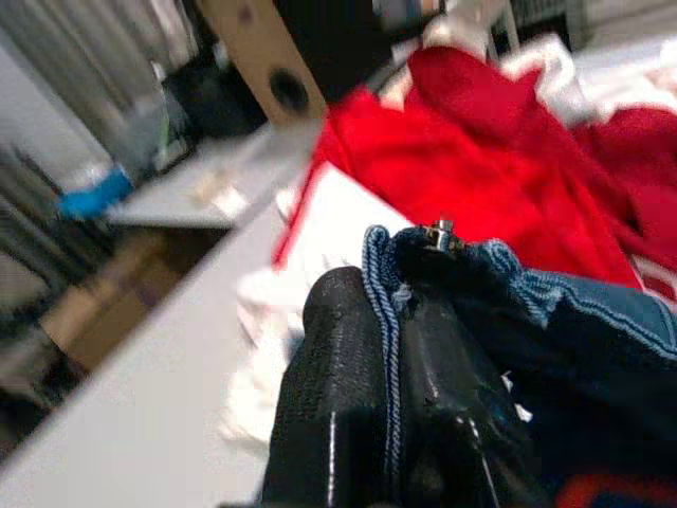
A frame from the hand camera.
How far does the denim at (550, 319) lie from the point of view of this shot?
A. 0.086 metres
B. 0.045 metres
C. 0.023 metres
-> A
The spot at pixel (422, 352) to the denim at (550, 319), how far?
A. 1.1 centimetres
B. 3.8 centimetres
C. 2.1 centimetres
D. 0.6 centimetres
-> B
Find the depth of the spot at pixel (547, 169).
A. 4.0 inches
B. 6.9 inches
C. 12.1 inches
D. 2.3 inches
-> C
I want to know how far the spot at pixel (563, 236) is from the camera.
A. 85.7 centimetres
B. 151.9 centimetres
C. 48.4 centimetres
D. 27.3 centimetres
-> D
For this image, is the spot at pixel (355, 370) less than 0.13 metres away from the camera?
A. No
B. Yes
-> B
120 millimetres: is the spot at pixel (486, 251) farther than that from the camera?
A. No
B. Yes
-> A
